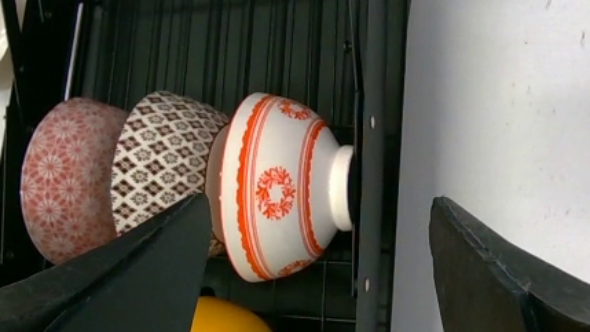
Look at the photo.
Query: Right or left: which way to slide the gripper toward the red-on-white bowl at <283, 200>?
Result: Left
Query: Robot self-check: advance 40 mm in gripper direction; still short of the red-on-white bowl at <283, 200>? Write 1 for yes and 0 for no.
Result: 1
